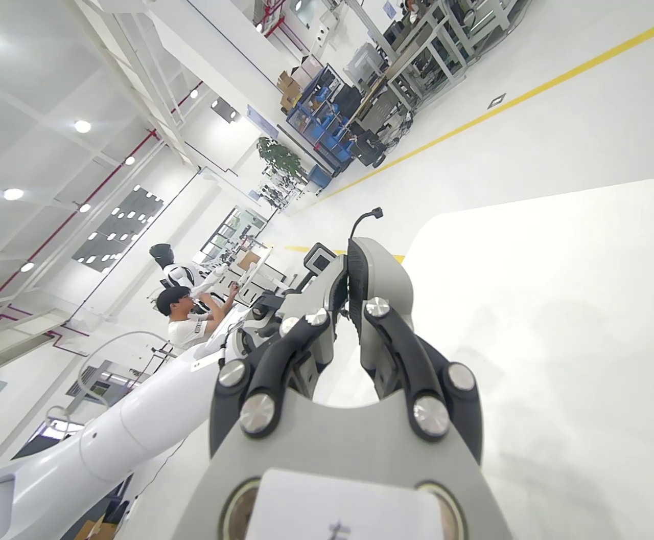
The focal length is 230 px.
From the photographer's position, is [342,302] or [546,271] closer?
[342,302]

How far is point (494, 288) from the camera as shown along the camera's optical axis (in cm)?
32.6

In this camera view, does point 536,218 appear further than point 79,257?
No

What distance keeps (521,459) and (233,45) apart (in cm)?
585.3

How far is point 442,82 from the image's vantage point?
325.8 cm

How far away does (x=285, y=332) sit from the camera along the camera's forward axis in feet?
0.262

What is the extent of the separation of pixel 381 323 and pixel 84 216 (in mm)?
7526

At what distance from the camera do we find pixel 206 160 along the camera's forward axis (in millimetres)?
5891

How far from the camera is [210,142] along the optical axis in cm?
585.9

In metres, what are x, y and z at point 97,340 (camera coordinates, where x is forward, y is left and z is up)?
(5.073, 5.566, -1.955)

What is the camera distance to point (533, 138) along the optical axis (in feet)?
4.686

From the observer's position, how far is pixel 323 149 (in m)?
4.956

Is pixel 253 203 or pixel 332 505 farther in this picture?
pixel 253 203

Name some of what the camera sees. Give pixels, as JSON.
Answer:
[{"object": "zip tie", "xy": [365, 217]}]

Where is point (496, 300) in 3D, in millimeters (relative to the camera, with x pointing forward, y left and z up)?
(312, -206, -66)

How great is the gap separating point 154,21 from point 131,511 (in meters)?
6.855

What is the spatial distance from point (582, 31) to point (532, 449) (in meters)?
2.759

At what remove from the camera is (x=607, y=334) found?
214 mm
